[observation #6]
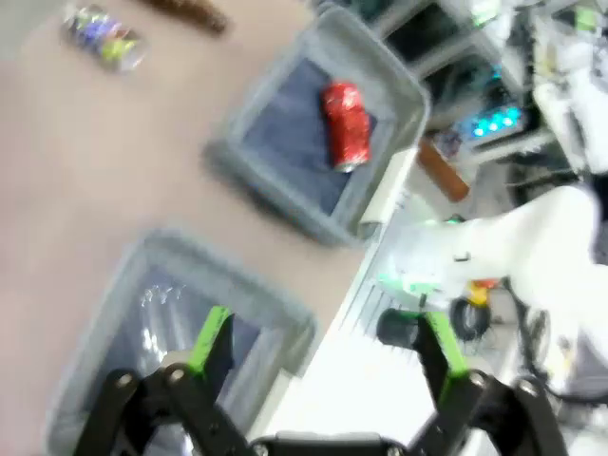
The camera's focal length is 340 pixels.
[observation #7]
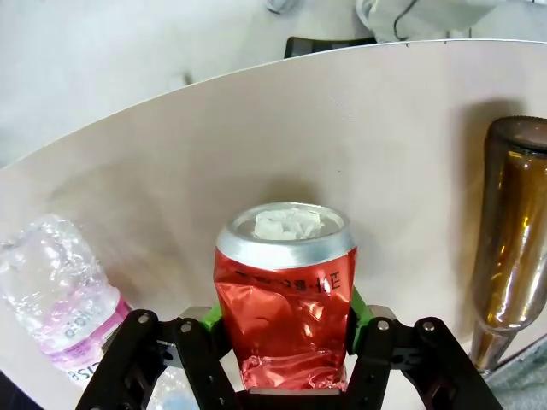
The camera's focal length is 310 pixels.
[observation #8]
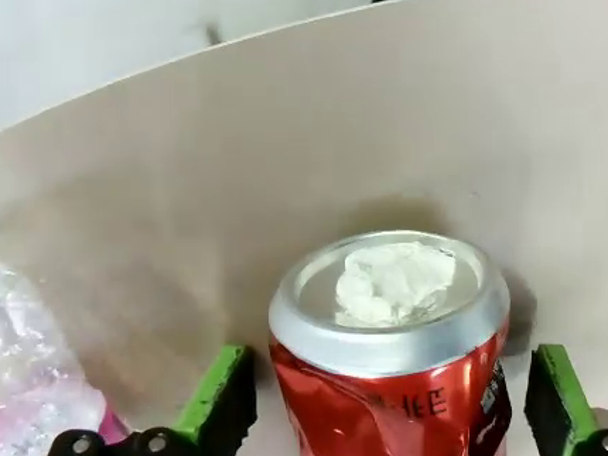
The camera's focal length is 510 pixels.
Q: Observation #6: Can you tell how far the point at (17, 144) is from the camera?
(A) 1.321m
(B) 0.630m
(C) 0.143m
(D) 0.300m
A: (D)
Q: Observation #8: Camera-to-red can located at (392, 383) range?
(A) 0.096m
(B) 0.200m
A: (A)
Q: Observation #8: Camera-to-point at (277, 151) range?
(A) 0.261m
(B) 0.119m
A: (B)
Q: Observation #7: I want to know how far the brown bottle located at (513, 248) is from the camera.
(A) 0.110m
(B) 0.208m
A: (A)
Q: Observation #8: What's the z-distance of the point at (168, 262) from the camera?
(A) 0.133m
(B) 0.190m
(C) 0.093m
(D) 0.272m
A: (A)
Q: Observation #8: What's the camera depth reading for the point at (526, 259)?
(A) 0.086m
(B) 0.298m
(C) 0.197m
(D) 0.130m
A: (D)
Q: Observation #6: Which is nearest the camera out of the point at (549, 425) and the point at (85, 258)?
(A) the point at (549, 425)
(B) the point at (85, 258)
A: (A)
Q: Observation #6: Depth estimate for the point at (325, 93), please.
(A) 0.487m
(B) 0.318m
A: (A)
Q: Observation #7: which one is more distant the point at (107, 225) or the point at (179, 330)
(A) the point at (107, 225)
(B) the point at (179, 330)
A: (A)
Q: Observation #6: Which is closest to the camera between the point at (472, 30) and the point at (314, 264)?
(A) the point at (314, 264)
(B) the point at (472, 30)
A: (A)
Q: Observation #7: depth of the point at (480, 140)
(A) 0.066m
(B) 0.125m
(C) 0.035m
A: (B)
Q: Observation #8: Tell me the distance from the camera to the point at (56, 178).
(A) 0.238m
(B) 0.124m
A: (B)
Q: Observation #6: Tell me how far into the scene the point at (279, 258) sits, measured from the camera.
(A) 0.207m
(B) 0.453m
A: (B)
